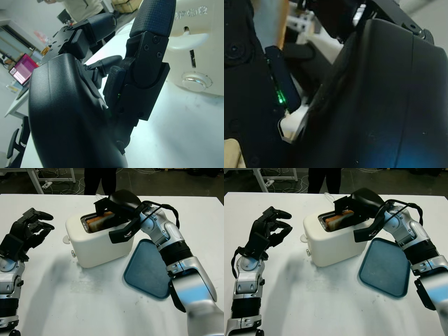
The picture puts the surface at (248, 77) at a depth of 2.8 inches.
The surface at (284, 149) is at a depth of 2.7 inches.
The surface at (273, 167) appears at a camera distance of 2.7 inches.
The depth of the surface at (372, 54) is 2.7 inches.
